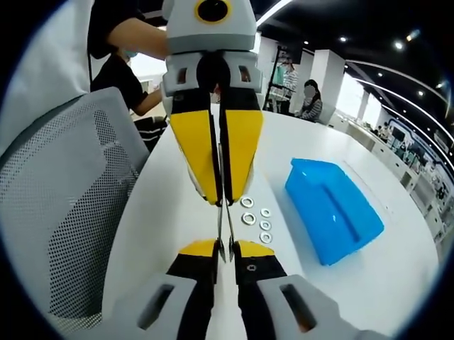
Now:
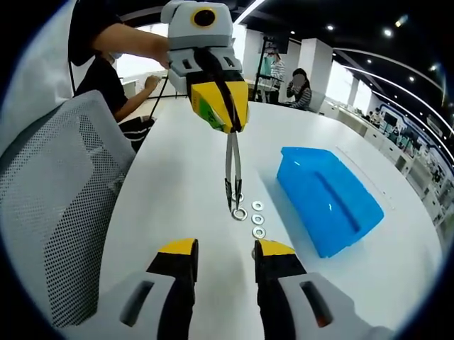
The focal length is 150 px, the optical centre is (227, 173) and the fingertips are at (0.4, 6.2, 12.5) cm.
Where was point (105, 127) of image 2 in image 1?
[121, 124]
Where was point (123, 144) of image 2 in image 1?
[138, 142]
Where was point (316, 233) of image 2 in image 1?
[318, 241]
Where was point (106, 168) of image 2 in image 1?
[119, 164]
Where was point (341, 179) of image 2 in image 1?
[346, 192]
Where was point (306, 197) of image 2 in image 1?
[311, 207]
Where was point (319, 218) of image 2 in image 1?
[323, 227]
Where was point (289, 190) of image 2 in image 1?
[296, 200]
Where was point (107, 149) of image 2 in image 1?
[121, 145]
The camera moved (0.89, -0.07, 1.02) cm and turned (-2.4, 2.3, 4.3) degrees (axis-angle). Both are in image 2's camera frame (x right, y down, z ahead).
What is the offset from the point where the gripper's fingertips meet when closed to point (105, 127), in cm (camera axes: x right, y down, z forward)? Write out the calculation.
Same point in image 1: (121, 124)
Lens distortion: too large to triangulate
Depth by eye ≈ 18.5 cm
Right of the camera ≈ -21.2 cm
Down from the camera ≈ -7.9 cm
Offset = (right, down, depth) - fingertips = (-21.2, -7.9, 18.5) - (0.4, 6.2, 12.5) = (-21.6, -14.1, 6.0) cm
Between the fingers? no
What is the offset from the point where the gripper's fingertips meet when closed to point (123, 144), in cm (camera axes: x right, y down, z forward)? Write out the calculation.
Same point in image 1: (138, 142)
Lens distortion: too large to triangulate
Depth by eye ≈ 22.5 cm
Right of the camera ≈ -19.3 cm
Down from the camera ≈ -5.3 cm
Offset = (right, down, depth) - fingertips = (-19.3, -5.3, 22.5) - (0.4, 6.2, 12.5) = (-19.7, -11.5, 10.0) cm
Between the fingers? no
